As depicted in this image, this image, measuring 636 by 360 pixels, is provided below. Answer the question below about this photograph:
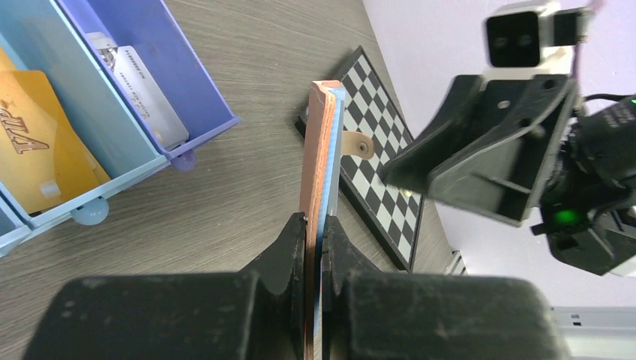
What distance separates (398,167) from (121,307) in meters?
0.191

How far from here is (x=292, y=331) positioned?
3.22 inches

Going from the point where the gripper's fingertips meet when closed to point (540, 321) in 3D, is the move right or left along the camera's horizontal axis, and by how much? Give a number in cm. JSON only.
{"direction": "right", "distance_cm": 2.4}

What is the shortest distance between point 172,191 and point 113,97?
0.344 ft

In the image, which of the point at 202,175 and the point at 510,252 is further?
the point at 510,252

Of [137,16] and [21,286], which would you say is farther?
[137,16]

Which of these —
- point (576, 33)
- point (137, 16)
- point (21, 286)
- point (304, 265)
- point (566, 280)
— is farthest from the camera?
point (566, 280)

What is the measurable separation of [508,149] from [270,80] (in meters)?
0.307

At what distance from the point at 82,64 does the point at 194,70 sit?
0.254ft

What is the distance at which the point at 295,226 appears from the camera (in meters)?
0.123

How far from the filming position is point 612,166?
24.3 centimetres

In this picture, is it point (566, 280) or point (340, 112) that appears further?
point (566, 280)

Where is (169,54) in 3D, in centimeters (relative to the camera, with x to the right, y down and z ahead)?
(-11.7, -10.0, 25.4)

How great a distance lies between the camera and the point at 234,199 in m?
0.325

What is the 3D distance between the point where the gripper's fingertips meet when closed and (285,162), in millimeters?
257

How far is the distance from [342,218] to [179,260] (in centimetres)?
24.5

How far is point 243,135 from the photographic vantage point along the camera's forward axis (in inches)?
14.14

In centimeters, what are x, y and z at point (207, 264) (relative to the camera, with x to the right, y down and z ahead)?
(-9.7, 7.3, 28.2)

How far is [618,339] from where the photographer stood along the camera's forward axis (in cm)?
61.0

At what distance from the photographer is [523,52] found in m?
0.241

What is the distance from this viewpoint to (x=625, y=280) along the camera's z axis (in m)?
0.626

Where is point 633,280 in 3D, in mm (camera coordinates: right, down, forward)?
(610, 192, 621)

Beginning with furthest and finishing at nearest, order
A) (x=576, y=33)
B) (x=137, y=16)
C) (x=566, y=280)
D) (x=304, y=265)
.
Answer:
(x=566, y=280), (x=137, y=16), (x=576, y=33), (x=304, y=265)

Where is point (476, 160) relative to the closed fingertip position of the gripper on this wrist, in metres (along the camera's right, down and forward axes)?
(0.097, -0.031, 0.041)

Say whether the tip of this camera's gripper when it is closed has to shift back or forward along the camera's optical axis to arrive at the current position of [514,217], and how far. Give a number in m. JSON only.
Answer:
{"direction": "forward", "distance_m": 0.058}

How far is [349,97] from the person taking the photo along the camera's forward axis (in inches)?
21.25

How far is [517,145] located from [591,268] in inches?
6.76
